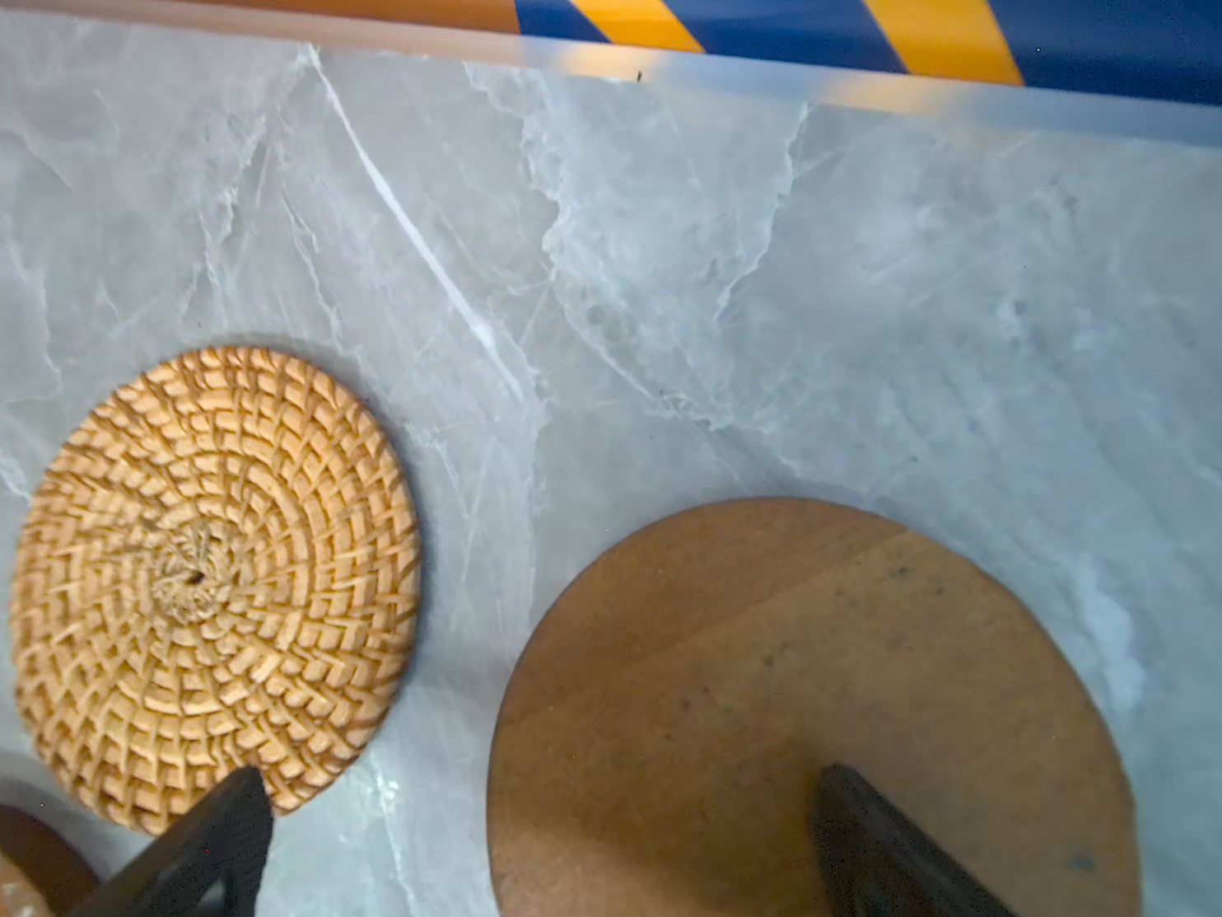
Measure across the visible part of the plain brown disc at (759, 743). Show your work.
True size ≈ 10.8 cm
Edge pixels: (492, 743), (1114, 743)
Size in the image = 1114 - 492 = 622 px
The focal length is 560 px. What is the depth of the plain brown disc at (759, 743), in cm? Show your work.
Distance = focal length · true size / size in the image = 560 · 10.8 / 622 = 9.7 cm
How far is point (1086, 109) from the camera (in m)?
0.133
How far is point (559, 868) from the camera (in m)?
0.105
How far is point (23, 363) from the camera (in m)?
0.157
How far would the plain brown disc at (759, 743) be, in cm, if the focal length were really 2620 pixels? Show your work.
Distance = focal length · true size / size in the image = 2620 · 10.8 / 622 = 45.5 cm
